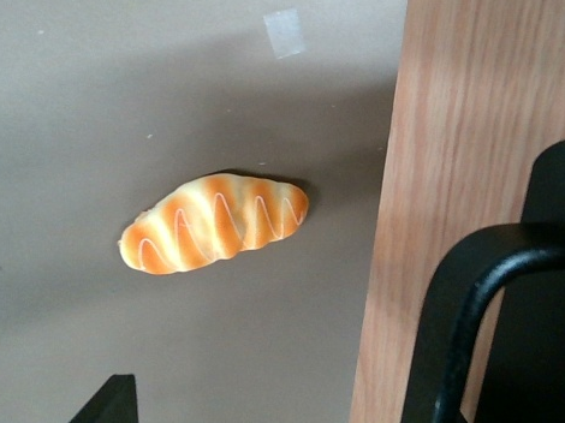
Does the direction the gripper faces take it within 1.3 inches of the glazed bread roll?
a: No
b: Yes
a: No

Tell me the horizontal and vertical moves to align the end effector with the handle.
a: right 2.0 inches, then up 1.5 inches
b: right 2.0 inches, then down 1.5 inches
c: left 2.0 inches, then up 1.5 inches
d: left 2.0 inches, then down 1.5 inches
a: right 2.0 inches, then up 1.5 inches

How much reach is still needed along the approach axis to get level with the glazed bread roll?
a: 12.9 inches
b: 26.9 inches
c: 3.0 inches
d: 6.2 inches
d: 6.2 inches

